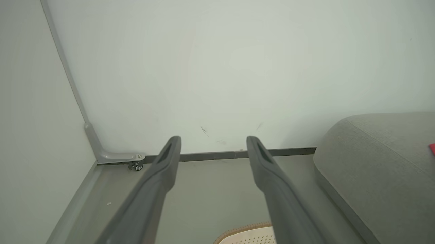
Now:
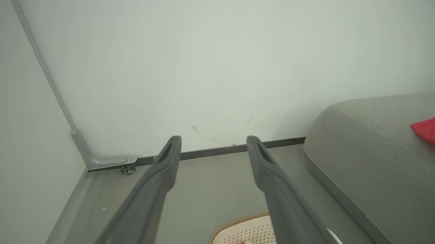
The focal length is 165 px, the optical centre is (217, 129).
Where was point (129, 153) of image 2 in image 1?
[138, 150]
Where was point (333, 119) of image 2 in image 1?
[346, 132]
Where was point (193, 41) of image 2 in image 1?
[210, 45]
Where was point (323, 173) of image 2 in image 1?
[332, 186]
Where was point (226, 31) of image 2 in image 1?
[243, 36]
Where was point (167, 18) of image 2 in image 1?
[186, 20]
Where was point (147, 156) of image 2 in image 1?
[154, 154]
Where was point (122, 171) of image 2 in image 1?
[130, 167]
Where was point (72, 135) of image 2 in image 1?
[85, 128]
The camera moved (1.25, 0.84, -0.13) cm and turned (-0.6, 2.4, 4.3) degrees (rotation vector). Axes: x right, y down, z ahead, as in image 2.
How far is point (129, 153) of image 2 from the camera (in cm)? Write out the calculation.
In image 1: (138, 150)
Lens distortion: small
Corrected for the turn = (138, 150) rotated by (0.6, -2.4, -4.3) degrees = (131, 155)
Shift in x = 131 - 129 = 2 px, too small to triangulate
Estimated depth ≈ 80.8 cm
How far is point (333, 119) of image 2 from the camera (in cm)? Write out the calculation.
In image 1: (346, 132)
Lens distortion: small
Corrected for the turn = (346, 132) rotated by (0.6, -2.4, -4.3) degrees = (335, 121)
Shift in x = 335 - 333 = 2 px, too small to triangulate
Estimated depth ≈ 58.9 cm
